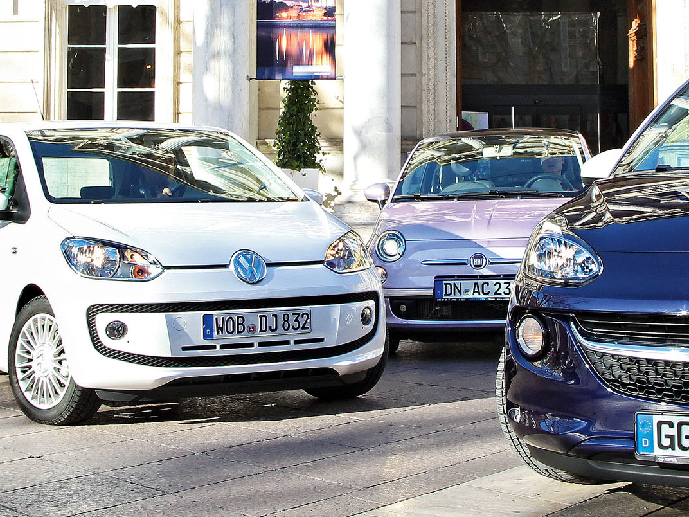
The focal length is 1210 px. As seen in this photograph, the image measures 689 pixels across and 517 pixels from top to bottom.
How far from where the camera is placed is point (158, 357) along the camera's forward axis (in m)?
6.22

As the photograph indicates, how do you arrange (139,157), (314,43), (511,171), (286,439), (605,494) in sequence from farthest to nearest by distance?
(314,43) → (511,171) → (139,157) → (286,439) → (605,494)

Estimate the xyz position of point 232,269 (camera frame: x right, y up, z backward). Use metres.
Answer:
(-0.59, -0.05, -6.40)

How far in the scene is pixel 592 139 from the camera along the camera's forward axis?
67.6 ft

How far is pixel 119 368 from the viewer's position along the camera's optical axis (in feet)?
20.4

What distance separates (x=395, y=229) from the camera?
9.29 m

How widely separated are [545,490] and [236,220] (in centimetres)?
269

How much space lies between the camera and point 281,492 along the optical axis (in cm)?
496

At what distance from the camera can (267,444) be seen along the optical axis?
19.7 feet

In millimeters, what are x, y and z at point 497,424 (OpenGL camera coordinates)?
(783, -839, -6290)

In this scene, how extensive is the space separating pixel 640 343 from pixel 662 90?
16059 mm

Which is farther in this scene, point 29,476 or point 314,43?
point 314,43

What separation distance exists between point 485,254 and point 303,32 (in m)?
9.02

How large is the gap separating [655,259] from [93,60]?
16.5 meters

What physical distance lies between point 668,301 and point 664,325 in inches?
3.3

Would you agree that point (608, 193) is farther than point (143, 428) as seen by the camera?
No

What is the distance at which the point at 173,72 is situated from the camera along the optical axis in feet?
62.8

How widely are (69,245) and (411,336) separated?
10.9ft

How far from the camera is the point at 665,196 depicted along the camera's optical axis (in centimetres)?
448

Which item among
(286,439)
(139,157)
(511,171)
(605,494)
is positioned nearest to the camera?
(605,494)

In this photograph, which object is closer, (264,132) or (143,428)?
(143,428)

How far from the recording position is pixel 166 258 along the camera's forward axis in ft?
20.8

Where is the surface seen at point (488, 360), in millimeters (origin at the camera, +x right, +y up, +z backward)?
(1094, -760, -9279)
